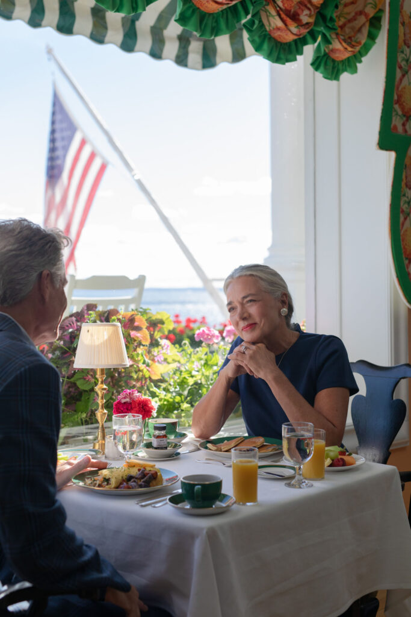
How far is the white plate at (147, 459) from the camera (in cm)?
170.8
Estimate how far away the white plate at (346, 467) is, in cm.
157.7
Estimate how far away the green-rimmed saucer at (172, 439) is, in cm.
189.9
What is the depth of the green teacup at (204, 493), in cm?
121.5
